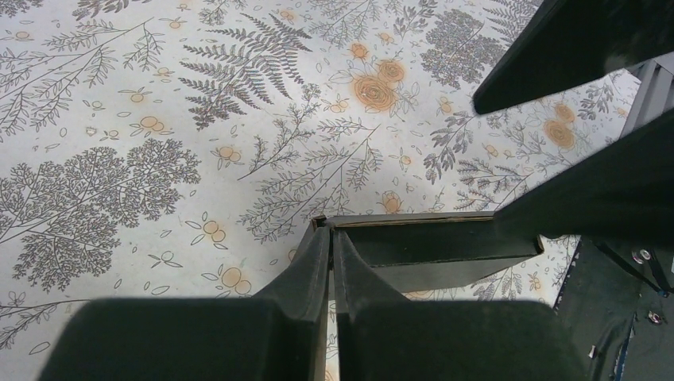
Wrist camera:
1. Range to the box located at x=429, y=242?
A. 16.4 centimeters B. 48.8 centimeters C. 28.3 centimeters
A
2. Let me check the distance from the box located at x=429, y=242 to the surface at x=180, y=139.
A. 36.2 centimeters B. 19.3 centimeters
B
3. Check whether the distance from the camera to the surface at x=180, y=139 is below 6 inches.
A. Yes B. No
B
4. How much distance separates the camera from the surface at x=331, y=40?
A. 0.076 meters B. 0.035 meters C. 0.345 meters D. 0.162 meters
C
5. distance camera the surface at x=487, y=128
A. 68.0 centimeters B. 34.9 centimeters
B
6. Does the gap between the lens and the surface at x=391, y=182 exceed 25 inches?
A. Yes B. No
B
